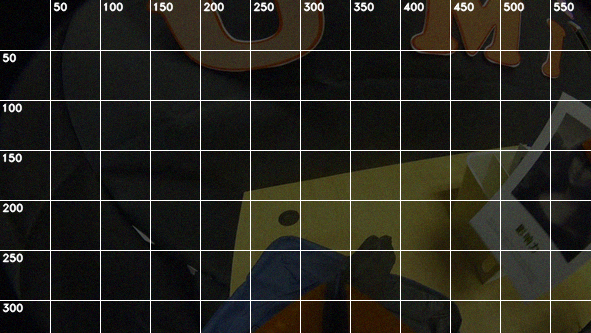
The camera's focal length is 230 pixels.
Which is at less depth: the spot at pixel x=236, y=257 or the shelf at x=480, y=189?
shelf at x=480, y=189

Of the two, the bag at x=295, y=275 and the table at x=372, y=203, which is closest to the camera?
bag

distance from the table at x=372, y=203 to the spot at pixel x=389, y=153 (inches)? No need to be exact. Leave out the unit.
7

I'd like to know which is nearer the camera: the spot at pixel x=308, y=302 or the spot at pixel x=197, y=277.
spot at pixel x=308, y=302

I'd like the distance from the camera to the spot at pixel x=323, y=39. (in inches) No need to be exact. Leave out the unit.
14

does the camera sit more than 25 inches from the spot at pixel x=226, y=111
No.

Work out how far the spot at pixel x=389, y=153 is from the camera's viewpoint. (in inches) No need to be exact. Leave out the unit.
24

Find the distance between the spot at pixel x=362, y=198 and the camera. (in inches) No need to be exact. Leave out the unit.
23

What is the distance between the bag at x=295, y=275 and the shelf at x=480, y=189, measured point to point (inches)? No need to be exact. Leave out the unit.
15

